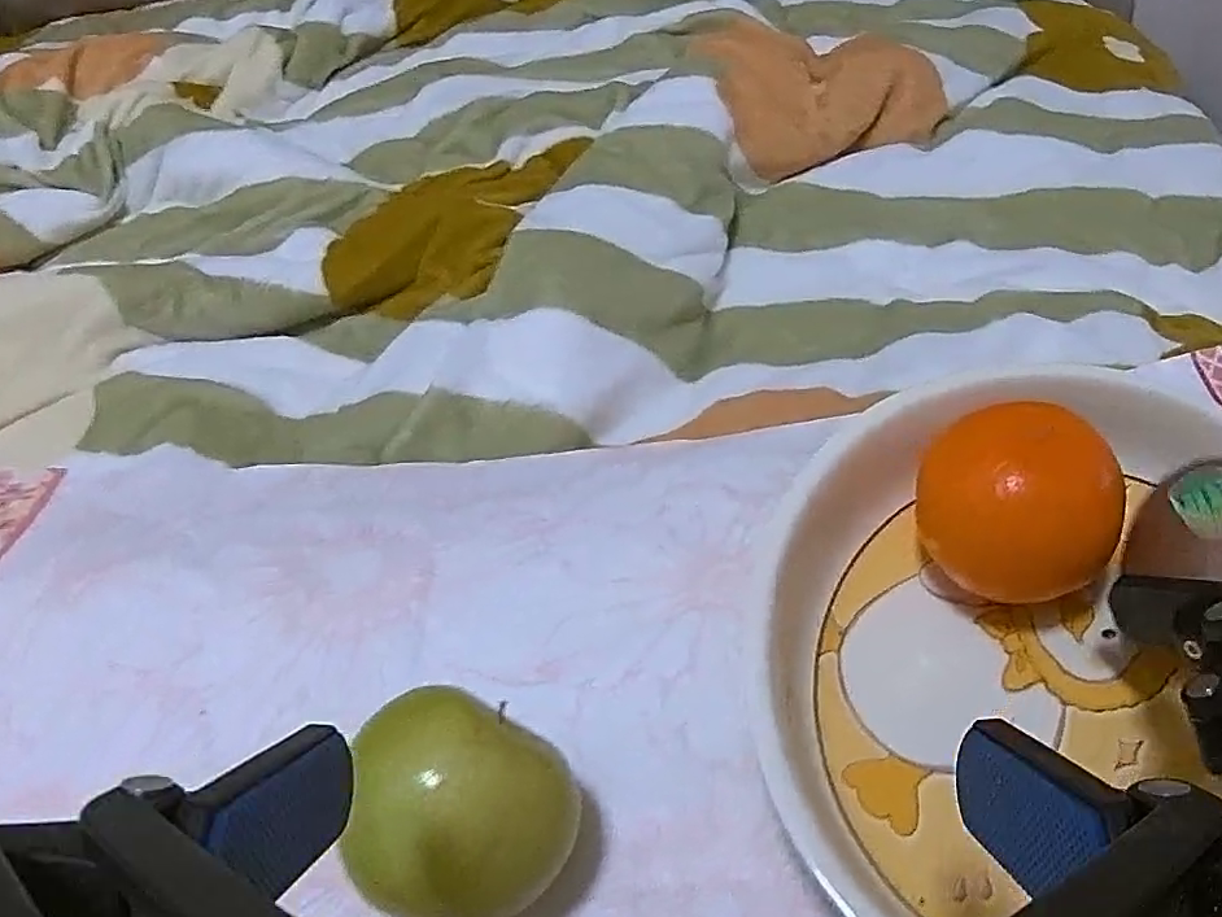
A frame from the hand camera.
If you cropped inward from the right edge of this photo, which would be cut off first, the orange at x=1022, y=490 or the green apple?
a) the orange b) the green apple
a
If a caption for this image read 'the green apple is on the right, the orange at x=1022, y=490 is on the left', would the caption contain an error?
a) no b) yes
b
